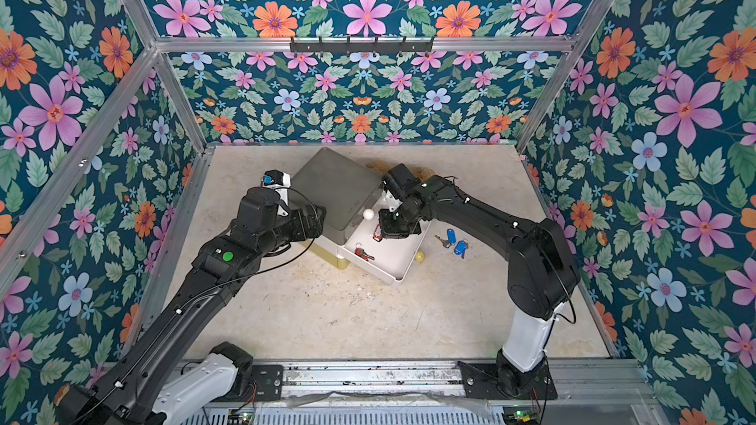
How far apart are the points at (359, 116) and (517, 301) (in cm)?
79.9
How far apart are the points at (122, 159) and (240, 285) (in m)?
0.57
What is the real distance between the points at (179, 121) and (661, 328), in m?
1.42
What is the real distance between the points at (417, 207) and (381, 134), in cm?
62.5
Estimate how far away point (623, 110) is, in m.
0.82
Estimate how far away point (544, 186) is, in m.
1.14
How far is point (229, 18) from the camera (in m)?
0.91
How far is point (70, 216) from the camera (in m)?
0.70
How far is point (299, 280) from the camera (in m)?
0.92
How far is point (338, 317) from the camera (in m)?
0.85
